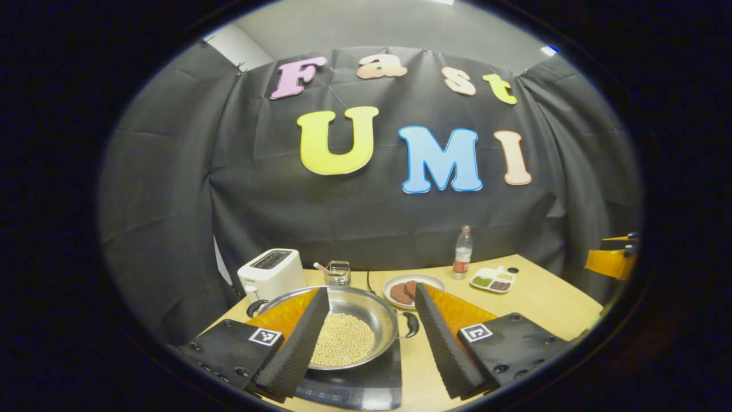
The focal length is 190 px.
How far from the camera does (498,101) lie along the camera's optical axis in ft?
2.101

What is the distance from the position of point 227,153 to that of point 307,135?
44.9 cm

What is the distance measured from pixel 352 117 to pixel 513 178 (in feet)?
2.710

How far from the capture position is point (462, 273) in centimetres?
58.5

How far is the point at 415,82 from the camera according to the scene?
0.659 m

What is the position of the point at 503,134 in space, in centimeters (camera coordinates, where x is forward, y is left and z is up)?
(64.9, -69.7, 42.7)

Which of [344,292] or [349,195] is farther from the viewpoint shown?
[349,195]

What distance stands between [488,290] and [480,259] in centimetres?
27.4

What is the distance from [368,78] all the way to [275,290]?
104.7 centimetres

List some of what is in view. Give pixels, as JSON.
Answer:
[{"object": "induction cooktop", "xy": [366, 383]}]

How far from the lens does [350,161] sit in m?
0.696

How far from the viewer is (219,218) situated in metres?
0.705

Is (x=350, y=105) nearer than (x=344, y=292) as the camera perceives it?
No

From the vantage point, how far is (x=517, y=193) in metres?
0.666

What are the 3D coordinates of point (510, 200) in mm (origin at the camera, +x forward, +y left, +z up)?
(674, -697, 47)

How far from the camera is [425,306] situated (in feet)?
0.359

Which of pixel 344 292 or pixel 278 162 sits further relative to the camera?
pixel 278 162

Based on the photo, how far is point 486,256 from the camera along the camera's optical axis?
27.82 inches
